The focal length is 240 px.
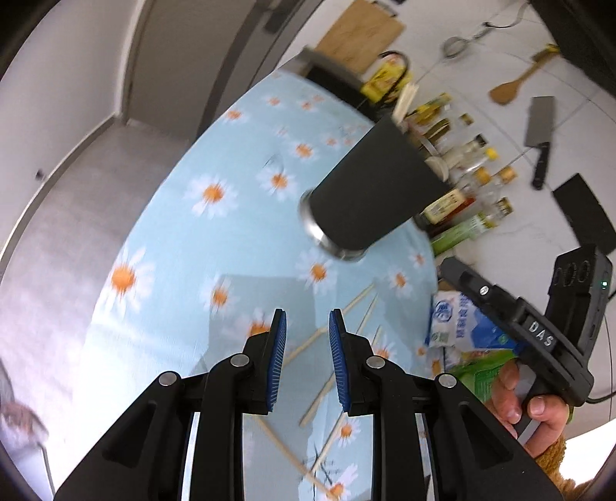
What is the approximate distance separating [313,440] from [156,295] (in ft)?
0.638

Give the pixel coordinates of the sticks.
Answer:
(329, 382)

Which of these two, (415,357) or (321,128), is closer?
(415,357)

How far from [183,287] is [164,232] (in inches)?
2.26

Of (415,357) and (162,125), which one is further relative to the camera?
(162,125)

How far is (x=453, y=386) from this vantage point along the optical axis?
6.0 centimetres

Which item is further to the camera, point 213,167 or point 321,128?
point 321,128

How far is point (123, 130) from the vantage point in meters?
1.073

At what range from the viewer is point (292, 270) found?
25.6 centimetres

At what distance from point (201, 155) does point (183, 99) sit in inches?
50.35

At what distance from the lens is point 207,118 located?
116.0 cm

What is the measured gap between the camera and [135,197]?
1.005m

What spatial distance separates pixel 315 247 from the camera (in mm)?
288

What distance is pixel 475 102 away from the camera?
49.6 centimetres

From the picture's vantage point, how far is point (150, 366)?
0.461ft

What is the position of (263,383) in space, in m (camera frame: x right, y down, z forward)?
(-0.015, 0.042, 0.071)

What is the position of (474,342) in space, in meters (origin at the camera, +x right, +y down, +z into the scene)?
(0.270, 0.138, 0.302)

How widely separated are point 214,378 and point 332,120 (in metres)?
0.584
